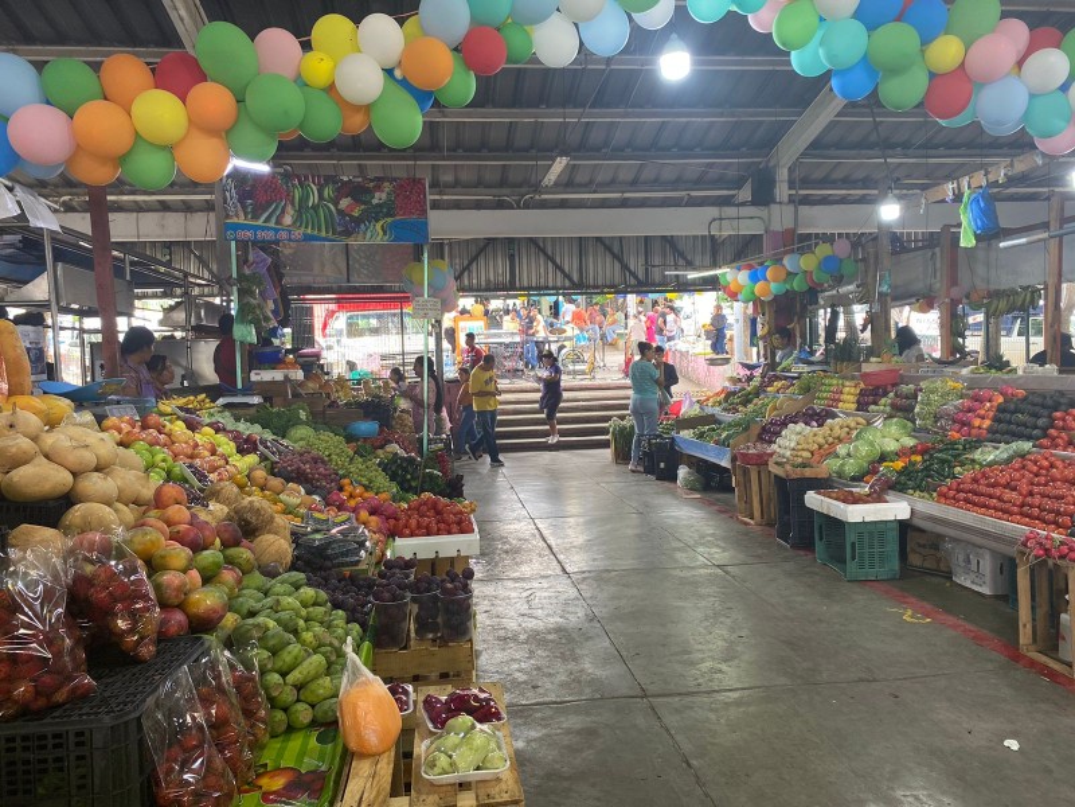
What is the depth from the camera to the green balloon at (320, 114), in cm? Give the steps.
Edges: (320, 90), (320, 143)
Actual span parallel to the image plane ≈ 34.6 cm
Span in pixels = 143 - 90 = 53 px
Focal length ≈ 780 px
Distance = focal length · actual span / span in pixels = 780 · 34.6 / 53 = 509.2 cm
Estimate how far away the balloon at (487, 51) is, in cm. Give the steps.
Edges: (484, 26), (484, 76)
Actual span parallel to the image plane ≈ 32.1 cm
Span in pixels = 76 - 26 = 50 px
Distance = focal length · actual span / span in pixels = 780 · 32.1 / 50 = 500.8 cm
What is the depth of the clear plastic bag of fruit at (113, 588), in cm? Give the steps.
Edges: (92, 531), (134, 660)
Actual span parallel to the image plane ≈ 33.7 cm
Span in pixels = √((134 - 92)² + (660 - 531)²) = 136 px
Distance = focal length · actual span / span in pixels = 780 · 33.7 / 136 = 193.3 cm
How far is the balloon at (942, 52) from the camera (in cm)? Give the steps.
Edges: (923, 54), (965, 54)
Actual span parallel to the image plane ≈ 29.8 cm
Span in pixels = 965 - 923 = 42 px
Distance = focal length · actual span / span in pixels = 780 · 29.8 / 42 = 553.4 cm
